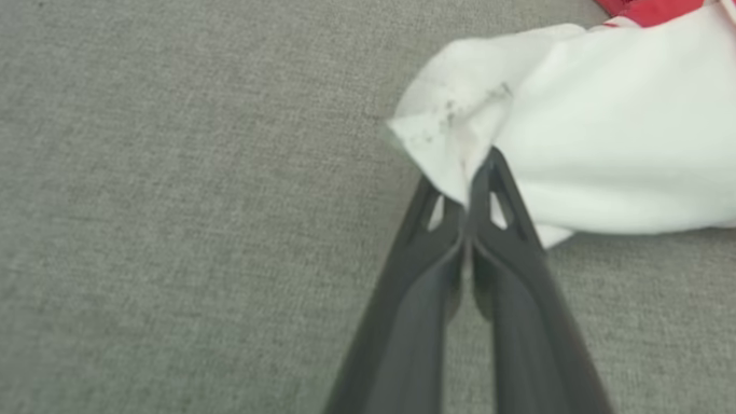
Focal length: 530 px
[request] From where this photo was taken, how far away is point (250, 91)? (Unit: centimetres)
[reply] about 17.4 centimetres
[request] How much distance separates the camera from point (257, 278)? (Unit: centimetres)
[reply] about 14.3 centimetres
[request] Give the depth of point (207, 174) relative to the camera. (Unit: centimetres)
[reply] about 15.7 centimetres
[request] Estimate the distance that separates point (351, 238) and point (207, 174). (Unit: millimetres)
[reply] about 46 millimetres
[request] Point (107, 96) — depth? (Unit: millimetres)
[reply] about 170 millimetres
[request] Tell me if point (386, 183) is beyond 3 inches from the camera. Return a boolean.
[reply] true
